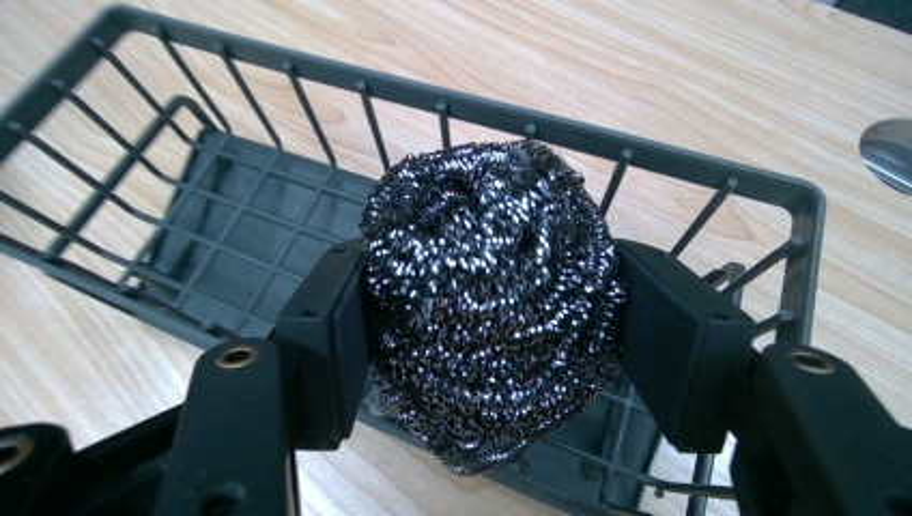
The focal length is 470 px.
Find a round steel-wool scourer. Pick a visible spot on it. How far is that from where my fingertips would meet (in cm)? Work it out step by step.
Where the fingertips would meet: pixel (491, 293), depth ≈ 11.2 cm
Round steel-wool scourer: pixel (495, 289), depth ≈ 8.3 cm
Ahead = object depth − fingertip depth = 8.3 − 11.2 = -2.9 cm
Right of the fingertips ≈ -0.2 cm
Down from the fingertips ≈ -0.3 cm
Distance = √(ahead² + right² + down²) = √((-2.9)² + (-0.2)² + (-0.3)²) = 2.9 cm
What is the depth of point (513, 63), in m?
0.274
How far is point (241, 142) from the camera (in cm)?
21.3
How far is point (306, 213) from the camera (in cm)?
19.5
